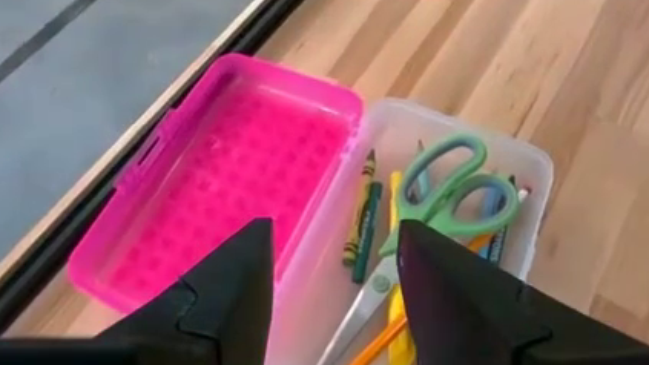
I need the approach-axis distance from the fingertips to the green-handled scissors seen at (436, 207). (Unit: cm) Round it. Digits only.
20

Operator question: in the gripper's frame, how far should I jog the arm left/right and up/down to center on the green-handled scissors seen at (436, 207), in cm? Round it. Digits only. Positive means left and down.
[-8, 9]

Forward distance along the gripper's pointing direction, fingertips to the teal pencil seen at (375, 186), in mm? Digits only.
242

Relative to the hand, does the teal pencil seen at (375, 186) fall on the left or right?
right

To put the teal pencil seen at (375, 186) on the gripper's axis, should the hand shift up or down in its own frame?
down

